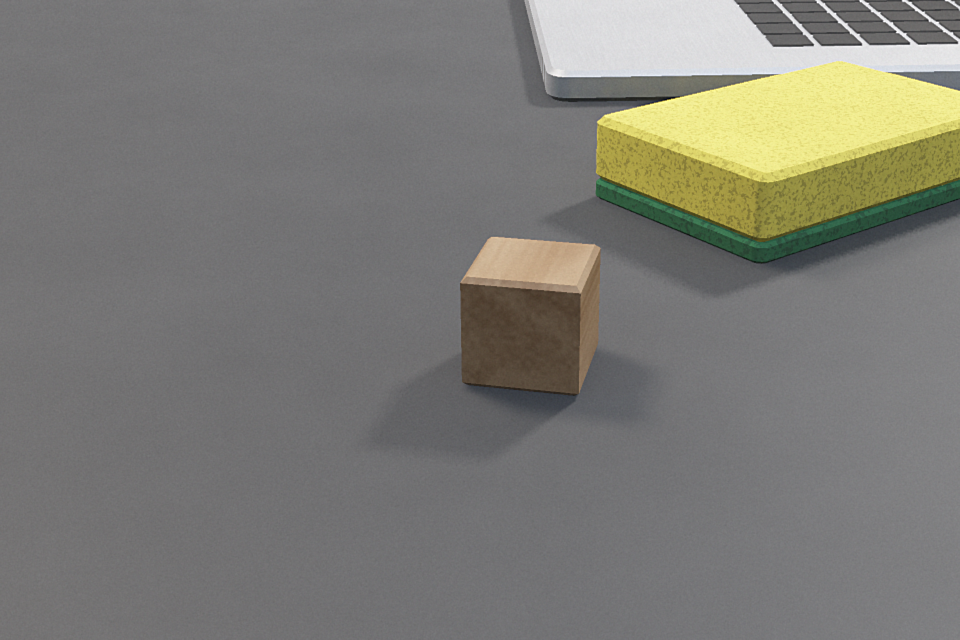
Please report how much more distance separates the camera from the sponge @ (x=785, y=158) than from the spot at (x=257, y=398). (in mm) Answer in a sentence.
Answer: The difference in camera distance, the sponge @ (x=785, y=158) minus the spot at (x=257, y=398), is 70 millimetres.
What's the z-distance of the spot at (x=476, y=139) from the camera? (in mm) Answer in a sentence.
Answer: Measured from the camera, the spot at (x=476, y=139) is 502 millimetres away.
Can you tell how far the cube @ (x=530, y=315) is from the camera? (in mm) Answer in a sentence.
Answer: The scene depth at the cube @ (x=530, y=315) is 320 millimetres.
